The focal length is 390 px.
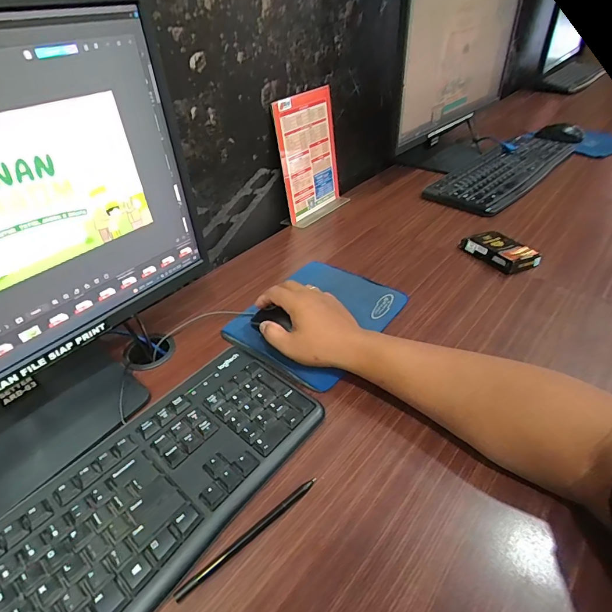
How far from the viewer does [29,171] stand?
0.326 m

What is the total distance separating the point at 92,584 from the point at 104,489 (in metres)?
0.073

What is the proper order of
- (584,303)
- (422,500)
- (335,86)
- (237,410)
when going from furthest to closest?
1. (335,86)
2. (584,303)
3. (237,410)
4. (422,500)

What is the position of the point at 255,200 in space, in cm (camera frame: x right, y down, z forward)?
(-9.0, -18.6, 69.6)

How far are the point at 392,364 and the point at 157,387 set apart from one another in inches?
10.67

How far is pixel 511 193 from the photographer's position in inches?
31.83

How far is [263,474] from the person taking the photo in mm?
356

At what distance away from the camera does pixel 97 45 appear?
1.101 ft

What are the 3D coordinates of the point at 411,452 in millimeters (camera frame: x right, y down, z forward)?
(103, 144, 381)

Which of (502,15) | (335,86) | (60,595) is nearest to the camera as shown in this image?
(60,595)

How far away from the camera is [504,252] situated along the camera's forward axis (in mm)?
612

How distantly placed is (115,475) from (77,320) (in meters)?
0.161

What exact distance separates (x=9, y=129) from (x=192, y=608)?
394mm

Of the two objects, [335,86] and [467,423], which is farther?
[335,86]

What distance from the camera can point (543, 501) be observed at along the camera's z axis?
1.117 ft

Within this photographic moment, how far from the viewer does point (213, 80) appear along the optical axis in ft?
1.787

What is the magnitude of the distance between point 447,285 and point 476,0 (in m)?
0.614

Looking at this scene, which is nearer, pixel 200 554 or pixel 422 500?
pixel 200 554

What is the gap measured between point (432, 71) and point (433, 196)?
271 mm

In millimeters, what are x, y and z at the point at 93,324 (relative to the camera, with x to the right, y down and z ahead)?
(-228, 20, 415)

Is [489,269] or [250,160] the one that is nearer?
[489,269]

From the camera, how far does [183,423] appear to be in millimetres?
390

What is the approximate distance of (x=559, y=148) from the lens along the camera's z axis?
3.375 ft
